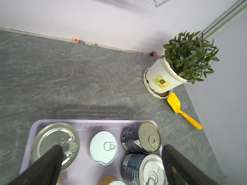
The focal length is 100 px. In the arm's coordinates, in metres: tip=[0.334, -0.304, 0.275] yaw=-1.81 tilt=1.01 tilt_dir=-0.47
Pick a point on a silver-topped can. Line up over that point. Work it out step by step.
Silver-topped can: pixel (51, 137)
Where the gripper would land: (80, 151)
Error right in the picture: about -0.071 m
Error up in the picture: about 0.022 m
Picture right, in the arm's axes = (cos(yaw), sin(yaw)) = (cos(-1.81), sin(-1.81)) = (-0.237, -0.972)
Picture up, in the arm's axes = (-sin(yaw), cos(yaw)) = (0.972, -0.237)
Move = error right * picture right + error up * picture up = -0.071 * (-0.237, -0.972) + 0.022 * (0.972, -0.237) = (0.038, 0.064) m
Target = tip + move = (0.334, -0.304) + (0.038, 0.064) = (0.372, -0.240) m
Length of the move = sqrt(0.038^2 + 0.064^2) = 0.074 m
Lined up before the move (within 0.02 m)? 0.074 >= 0.02, so no
